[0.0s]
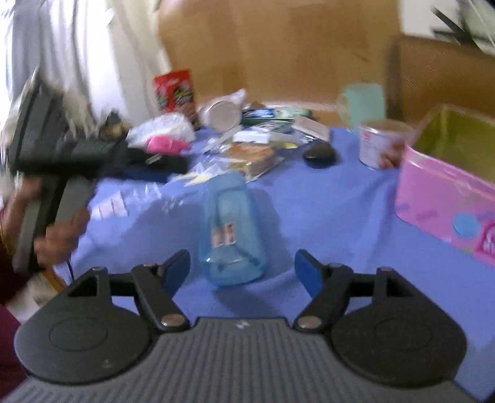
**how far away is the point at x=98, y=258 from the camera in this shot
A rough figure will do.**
241 millimetres

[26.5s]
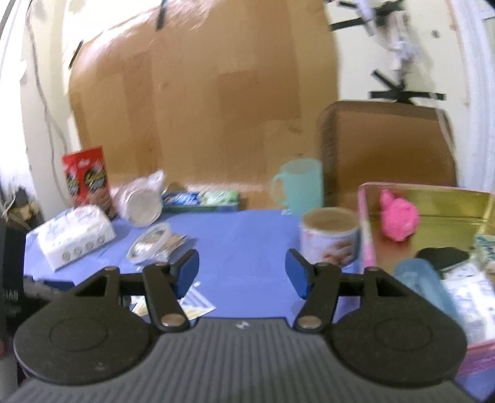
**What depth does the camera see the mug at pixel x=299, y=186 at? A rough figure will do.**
427 millimetres

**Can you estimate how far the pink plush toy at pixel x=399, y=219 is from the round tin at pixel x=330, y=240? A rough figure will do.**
129 millimetres

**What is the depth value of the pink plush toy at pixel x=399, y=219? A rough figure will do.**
281 millimetres

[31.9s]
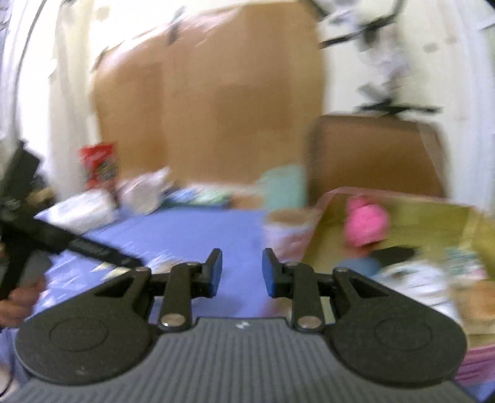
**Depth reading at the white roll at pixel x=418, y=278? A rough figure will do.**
195 millimetres

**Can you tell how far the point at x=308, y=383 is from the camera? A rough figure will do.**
34 millimetres

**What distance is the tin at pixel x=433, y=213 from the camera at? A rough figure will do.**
312 millimetres

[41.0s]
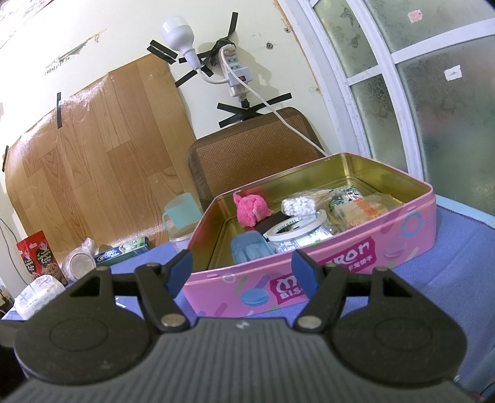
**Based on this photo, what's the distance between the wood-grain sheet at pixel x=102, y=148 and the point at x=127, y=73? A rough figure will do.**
237 millimetres

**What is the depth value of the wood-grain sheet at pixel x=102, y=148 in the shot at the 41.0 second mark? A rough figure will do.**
594 millimetres

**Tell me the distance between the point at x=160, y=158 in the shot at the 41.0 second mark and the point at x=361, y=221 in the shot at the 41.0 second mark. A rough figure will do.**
543 millimetres

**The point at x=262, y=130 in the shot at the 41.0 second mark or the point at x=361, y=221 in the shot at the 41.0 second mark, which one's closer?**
The point at x=361, y=221 in the shot at the 41.0 second mark

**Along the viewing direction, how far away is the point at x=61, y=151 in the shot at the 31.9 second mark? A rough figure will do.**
698 millimetres

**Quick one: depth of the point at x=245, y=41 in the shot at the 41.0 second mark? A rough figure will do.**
590 millimetres

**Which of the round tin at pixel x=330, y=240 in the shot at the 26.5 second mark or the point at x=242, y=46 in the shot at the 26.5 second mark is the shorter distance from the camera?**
The round tin at pixel x=330, y=240 in the shot at the 26.5 second mark

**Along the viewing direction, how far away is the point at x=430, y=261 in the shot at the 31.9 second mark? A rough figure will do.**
253 millimetres

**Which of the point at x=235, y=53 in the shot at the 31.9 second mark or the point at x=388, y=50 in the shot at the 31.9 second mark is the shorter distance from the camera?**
The point at x=388, y=50 in the shot at the 31.9 second mark

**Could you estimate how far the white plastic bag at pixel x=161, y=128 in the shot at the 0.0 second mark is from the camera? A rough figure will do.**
509 millimetres

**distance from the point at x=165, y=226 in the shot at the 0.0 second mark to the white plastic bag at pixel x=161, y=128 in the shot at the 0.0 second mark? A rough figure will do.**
321 millimetres

